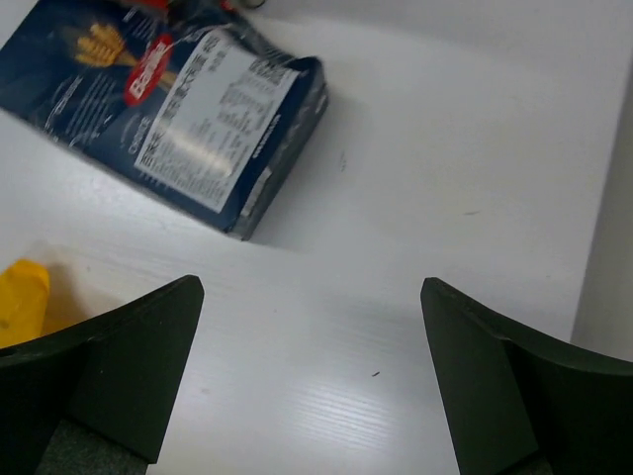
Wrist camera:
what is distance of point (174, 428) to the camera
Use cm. 32.4 centimeters
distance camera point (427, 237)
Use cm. 33.8 centimeters
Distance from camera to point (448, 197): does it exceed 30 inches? no
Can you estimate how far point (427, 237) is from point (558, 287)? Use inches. 5.0 inches
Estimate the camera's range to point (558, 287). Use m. 0.343 meters
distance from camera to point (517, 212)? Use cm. 34.3 centimeters
